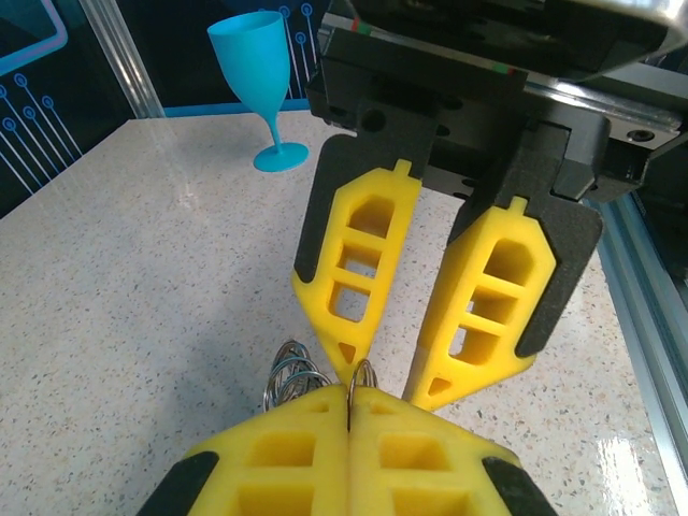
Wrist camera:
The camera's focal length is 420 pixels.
Query: Estimate how far from the lens the spot at pixel [568, 473] is. Give it in centimetres. No need to be exact. Leave out the unit.
Result: 23
Query: Quick one: depth of the rail at [645, 311] in centimetres? No need to be exact. Leave out the unit.
Result: 31
Query: Where along the depth axis is the teal goblet at [259, 74], counting from the camera in centimetres? No need to be exact. Leave out the unit.
Result: 45
Query: Tell me: the spot at pixel [368, 433] or the spot at pixel [94, 294], which is nearer the camera?
Result: spot at pixel [368, 433]
Query: Can you tell how far the spot at pixel [146, 83] is from the camera in centimetres? No need to be exact. Leave out the unit.
Result: 76
Query: I want to know how far the spot at pixel [423, 312] is from the camera. Give it in centimetres. No need to be exact. Leave out the unit.
Result: 33
Query: Find the distance between the spot at pixel [607, 58] and the camera. Give it in centimetres. No need to be exact. Leave out the unit.
Result: 7
